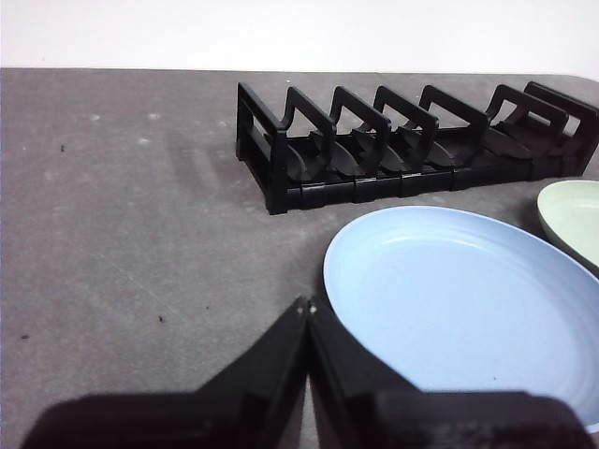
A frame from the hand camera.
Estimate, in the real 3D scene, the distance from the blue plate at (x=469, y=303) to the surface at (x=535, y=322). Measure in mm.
43
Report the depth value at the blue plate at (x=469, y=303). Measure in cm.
29.9
